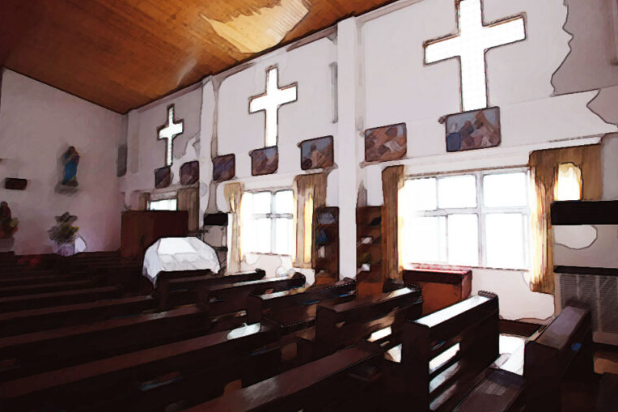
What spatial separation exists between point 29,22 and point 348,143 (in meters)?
6.41

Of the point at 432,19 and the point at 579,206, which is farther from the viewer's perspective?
the point at 432,19

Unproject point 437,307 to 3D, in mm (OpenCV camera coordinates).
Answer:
(1580, 1233, 4801)

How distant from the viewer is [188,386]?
169cm

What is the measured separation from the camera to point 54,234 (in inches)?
388

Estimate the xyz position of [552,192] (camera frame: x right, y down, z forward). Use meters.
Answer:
(2.70, -0.16, 4.25)

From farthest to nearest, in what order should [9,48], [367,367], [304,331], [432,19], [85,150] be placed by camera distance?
[85,150] > [9,48] > [432,19] > [304,331] > [367,367]

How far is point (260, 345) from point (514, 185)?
13.3ft

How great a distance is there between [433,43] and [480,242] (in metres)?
2.79

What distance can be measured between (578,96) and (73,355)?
201 inches

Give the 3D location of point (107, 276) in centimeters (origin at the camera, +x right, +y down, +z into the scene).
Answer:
(-287, 99, 557)

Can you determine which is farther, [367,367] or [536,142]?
[536,142]

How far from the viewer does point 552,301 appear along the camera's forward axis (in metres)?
4.28

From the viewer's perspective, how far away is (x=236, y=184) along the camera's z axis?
768 cm

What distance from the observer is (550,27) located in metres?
4.35

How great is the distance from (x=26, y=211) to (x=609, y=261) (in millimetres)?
11368

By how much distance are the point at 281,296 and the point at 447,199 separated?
3118 millimetres

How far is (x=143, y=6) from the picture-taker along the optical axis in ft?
20.3

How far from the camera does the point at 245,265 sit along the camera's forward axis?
7615 mm

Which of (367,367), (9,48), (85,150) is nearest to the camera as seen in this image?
(367,367)

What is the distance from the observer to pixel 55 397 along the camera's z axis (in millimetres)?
1392

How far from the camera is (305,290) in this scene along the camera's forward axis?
3.47m

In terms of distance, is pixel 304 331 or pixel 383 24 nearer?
pixel 304 331
